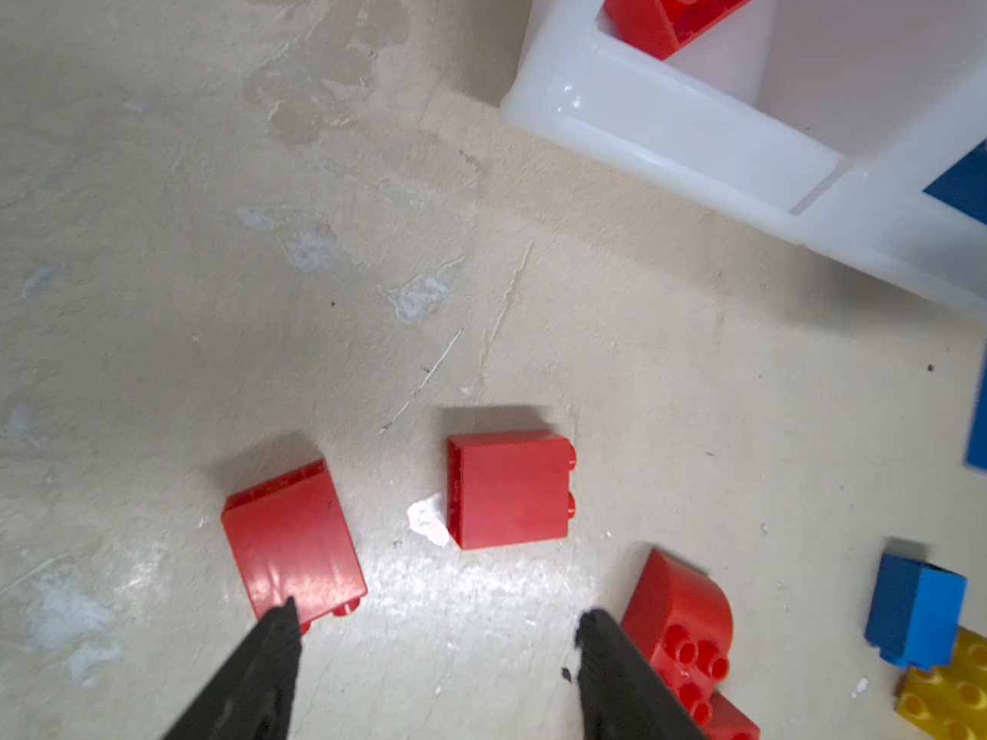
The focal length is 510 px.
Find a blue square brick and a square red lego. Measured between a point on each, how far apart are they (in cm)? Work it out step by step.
Blue square brick: pixel (916, 609), depth ≈ 22.1 cm
Square red lego: pixel (509, 501), depth ≈ 16.5 cm
Difference across the image ≈ 19.3 cm
Depth difference = 22.1 - 16.5 = 5.6 cm
Distance = sqrt(difference across the image^2 + depth difference^2) = sqrt(19.3^2 + 5.6^2) = 20.1 cm
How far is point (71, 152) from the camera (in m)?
0.14
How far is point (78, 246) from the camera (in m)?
0.14
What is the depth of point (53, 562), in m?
0.14
